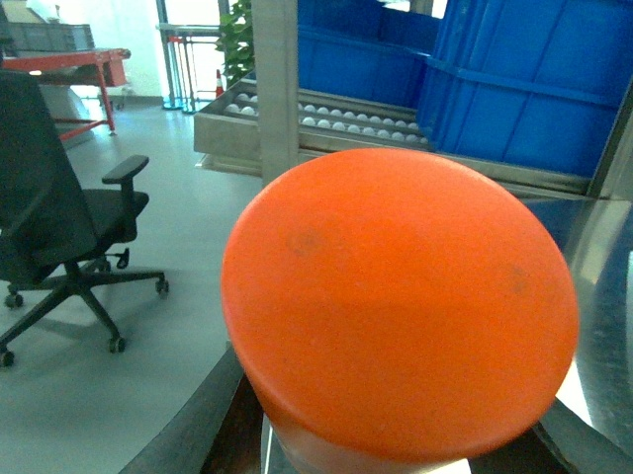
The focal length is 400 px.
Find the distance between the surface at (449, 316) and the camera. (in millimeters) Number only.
64
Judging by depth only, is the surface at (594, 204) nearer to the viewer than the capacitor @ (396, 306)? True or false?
False
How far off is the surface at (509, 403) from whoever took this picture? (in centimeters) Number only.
6.0
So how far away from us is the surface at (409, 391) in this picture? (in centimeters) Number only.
6.2
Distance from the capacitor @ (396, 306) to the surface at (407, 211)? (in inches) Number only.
0.7
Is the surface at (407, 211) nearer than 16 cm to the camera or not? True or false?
True
